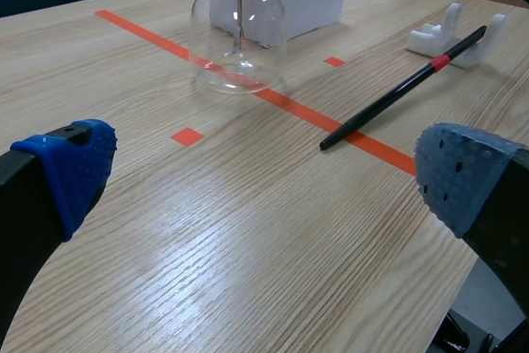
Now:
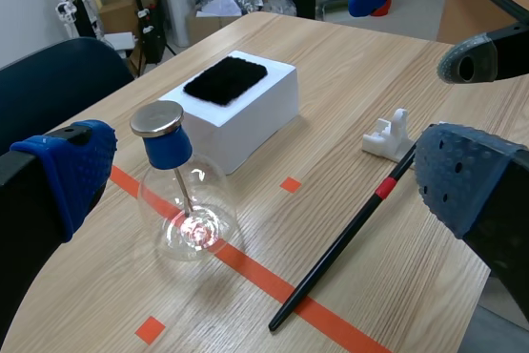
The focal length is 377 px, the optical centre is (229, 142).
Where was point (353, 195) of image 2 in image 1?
[399, 75]
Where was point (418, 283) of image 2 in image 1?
hidden
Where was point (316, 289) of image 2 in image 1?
[367, 128]
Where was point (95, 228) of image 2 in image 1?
[126, 65]
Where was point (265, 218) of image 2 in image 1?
[309, 78]
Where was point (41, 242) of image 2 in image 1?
on the gripper
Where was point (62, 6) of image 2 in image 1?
out of view
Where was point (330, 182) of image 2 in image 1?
[375, 64]
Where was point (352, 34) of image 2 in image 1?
out of view
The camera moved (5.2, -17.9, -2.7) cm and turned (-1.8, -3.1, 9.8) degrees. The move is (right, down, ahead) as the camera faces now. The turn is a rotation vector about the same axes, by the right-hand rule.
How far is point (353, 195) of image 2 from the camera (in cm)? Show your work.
Same point in image 1: (399, 75)
Lens distortion: small
Corrected for the turn = (399, 75) rotated by (1.8, 3.1, -9.8) degrees = (410, 30)
Parallax in y = 30 - 195 = -165 px
Pixels from centre = 30 - 142 = -112 px
Depth = (focal length * move down - pixels from centre * move ahead) / parallax = (377 * (-17.9) - (-112) * (-2.7)) / (-165) = (-6748.3 - 302.4) / (-165) = -7050.7 / (-165) = 42.7 cm
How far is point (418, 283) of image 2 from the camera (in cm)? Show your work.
Same point in image 1: hidden, so can't triangulate
Estimated depth ≈ 33.4 cm
